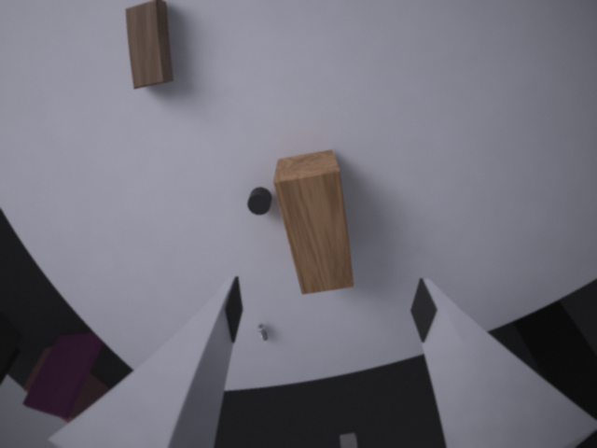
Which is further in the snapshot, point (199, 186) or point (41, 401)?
point (41, 401)

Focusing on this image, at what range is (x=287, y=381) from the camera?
362 mm

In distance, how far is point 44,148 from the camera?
0.636 ft

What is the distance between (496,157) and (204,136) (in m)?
0.227

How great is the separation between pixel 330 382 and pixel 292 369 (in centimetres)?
143.6

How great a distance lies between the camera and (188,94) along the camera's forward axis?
0.181 m

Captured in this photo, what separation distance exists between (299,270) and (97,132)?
0.627 ft

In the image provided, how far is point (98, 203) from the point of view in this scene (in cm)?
22.4

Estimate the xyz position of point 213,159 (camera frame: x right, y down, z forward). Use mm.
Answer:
(-62, -47, 206)

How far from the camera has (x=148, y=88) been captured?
6.96 inches

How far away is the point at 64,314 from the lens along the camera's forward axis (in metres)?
1.329

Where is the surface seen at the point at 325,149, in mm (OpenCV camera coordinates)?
(19, -52, 203)

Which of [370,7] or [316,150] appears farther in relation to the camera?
[316,150]

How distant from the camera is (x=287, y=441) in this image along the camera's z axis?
2.177 m

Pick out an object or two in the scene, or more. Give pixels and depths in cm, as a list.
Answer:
- bolt (263, 330): 29.0 cm
- block (314, 220): 18.4 cm
- cap (259, 201): 20.9 cm

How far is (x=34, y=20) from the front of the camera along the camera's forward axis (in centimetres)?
13.3

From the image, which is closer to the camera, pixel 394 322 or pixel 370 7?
pixel 370 7

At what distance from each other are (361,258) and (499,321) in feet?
0.768
